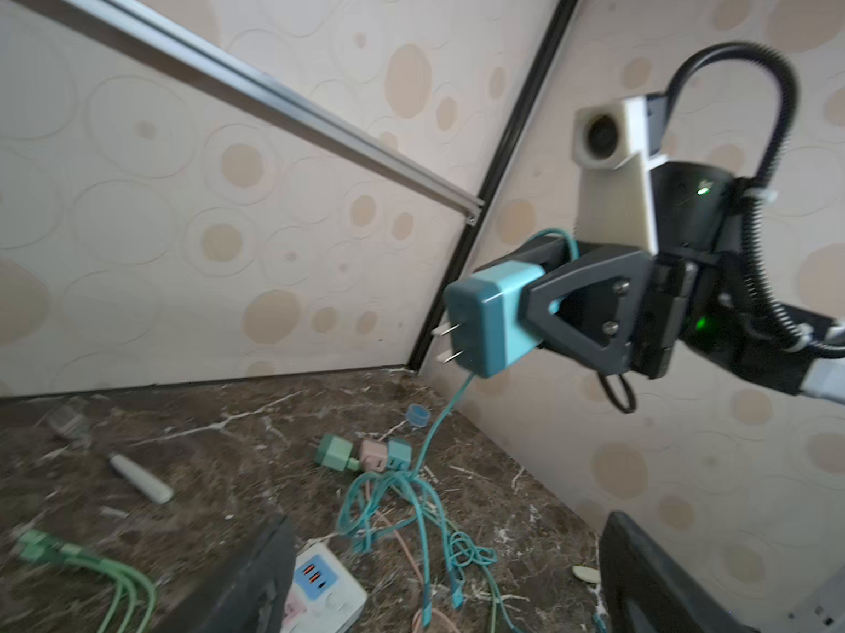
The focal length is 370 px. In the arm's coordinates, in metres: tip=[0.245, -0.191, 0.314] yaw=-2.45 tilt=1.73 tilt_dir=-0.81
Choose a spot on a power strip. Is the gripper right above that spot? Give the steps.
Power strip: pixel (327, 595)
Going straight down, the gripper lands: below the picture
Offset right in the picture ≈ 0.004 m
Offset up in the picture ≈ 0.196 m
Picture right, in the arm's axes = (cos(yaw), sin(yaw)) = (cos(-2.45), sin(-2.45)) = (-0.770, -0.638)
Picture up, in the arm's axes = (-sin(yaw), cos(yaw)) = (0.638, -0.770)
Move = offset right × picture right + offset up × picture up = 0.004 × (-0.770, -0.638) + 0.196 × (0.638, -0.770) = (0.122, -0.153) m
New position = tip + move = (0.245, -0.191) + (0.122, -0.153) = (0.367, -0.344) m
Length of the move = √(0.122² + (-0.153)²) = 0.196 m
Lined up (within 0.02 m)? 0.196 ≥ 0.02, so no
